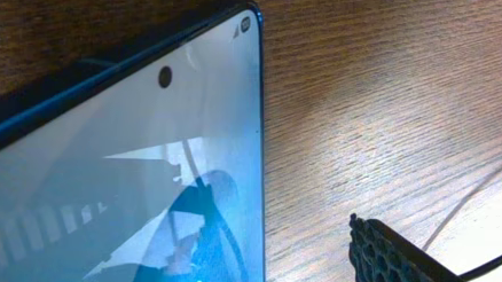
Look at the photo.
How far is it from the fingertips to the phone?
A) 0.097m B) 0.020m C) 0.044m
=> C
